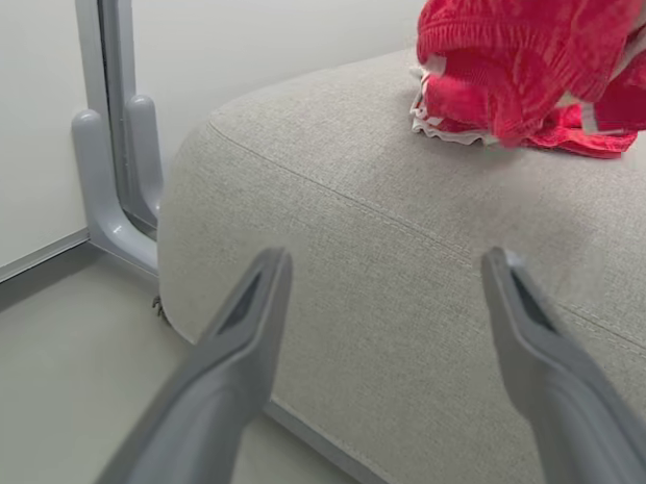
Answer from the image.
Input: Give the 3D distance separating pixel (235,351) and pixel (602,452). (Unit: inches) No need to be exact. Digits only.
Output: 2
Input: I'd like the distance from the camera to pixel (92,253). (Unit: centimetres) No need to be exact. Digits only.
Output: 82
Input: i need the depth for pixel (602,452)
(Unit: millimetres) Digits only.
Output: 53
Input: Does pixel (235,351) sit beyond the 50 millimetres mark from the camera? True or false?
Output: True
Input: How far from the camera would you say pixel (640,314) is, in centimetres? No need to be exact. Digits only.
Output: 28
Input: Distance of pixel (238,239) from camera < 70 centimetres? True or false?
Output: True
